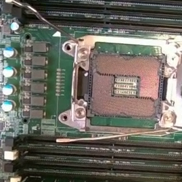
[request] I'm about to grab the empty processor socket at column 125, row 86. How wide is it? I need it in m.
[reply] Approximately 0.056 meters.
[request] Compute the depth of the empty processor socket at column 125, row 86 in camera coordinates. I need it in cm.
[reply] Approximately 21.2 centimeters.
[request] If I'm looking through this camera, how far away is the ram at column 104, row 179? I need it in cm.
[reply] Approximately 21.9 centimeters.
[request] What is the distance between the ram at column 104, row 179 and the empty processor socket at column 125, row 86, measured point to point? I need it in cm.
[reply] Approximately 7.7 centimeters.
